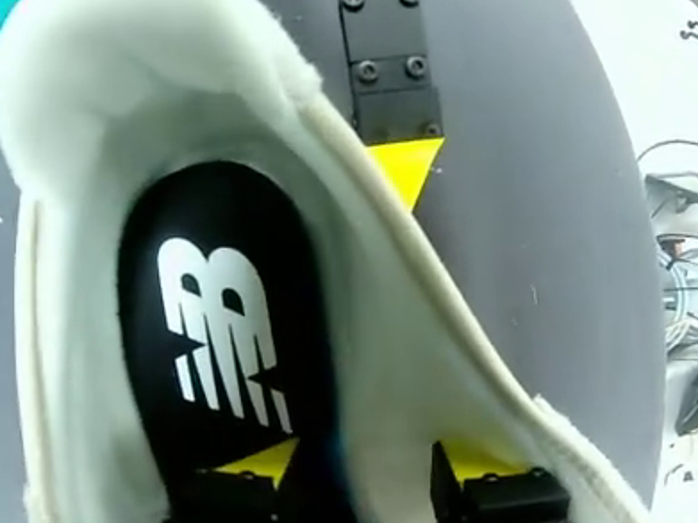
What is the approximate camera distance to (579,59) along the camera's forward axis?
0.177m

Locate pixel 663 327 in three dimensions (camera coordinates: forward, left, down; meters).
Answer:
(0.155, -0.177, 0.031)

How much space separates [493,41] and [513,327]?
0.151 m

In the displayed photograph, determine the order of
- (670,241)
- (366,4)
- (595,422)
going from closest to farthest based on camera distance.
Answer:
(366,4) → (595,422) → (670,241)

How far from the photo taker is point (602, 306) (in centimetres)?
15.1

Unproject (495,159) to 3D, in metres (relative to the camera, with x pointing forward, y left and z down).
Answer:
(0.156, -0.064, -0.047)

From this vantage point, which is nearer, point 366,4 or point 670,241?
point 366,4

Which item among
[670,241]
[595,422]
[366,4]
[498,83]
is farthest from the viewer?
[670,241]

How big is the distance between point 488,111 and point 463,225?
6.1cm

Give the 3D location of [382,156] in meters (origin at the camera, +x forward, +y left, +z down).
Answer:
(0.092, -0.008, -0.027)

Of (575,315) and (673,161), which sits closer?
(575,315)

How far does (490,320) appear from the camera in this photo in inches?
5.65

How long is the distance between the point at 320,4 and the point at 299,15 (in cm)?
1.4

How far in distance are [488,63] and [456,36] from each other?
0.022 metres

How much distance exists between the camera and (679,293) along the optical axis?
2.053 feet

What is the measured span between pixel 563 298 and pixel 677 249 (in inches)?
34.32

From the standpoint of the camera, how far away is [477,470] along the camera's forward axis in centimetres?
8.1

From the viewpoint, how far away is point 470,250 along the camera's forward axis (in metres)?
0.147

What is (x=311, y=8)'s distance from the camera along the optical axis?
0.160 m

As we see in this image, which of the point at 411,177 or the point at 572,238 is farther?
the point at 572,238

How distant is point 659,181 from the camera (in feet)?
2.113

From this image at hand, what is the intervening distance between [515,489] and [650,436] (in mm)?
159

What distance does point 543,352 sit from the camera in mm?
144
